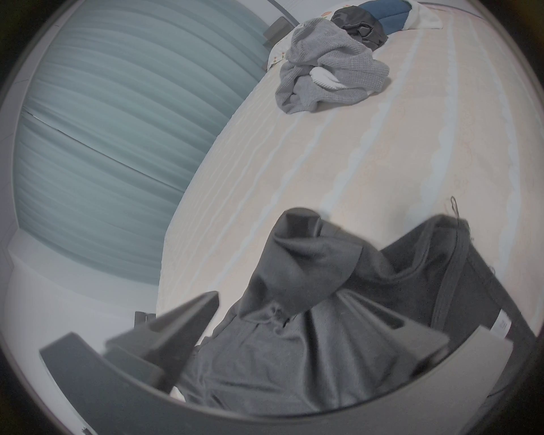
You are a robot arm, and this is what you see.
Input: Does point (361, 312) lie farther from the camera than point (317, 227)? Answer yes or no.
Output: no
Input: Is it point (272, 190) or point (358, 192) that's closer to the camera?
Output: point (358, 192)
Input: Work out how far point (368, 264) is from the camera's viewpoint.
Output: ~8.4 cm
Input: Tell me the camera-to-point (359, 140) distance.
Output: ~13.5 cm
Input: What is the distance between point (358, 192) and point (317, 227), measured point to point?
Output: ~5.2 cm
